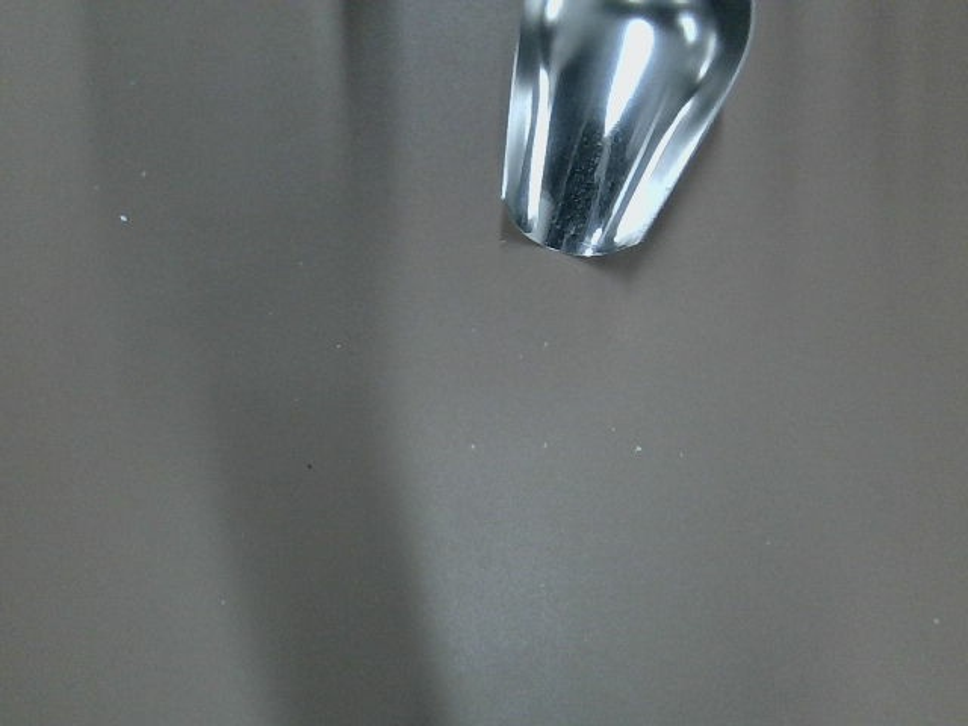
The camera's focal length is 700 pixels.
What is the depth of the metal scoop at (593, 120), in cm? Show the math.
True span ≈ 8.7 cm
Opposite edges: (510, 113), (705, 131)
Span in pixels = √((705 − 510)² + (131 − 113)²) = 196 px
Distance = focal length × true span / span in pixels = 700 × 8.7 / 196 = 31.1 cm
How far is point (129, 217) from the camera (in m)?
0.336
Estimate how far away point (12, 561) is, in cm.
34.9
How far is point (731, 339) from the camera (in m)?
0.342
